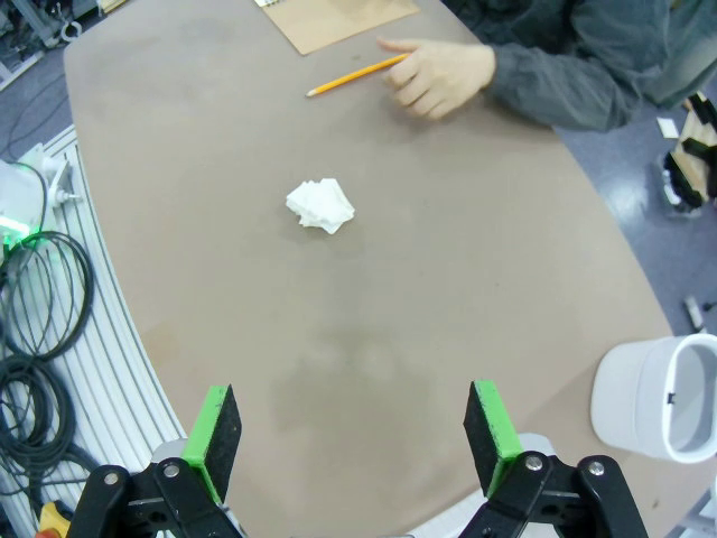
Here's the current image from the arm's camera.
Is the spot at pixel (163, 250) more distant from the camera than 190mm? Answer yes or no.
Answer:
yes
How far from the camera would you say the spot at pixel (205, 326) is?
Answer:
428mm
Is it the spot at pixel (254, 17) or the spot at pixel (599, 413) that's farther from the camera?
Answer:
the spot at pixel (254, 17)
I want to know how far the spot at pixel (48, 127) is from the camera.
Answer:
1443mm
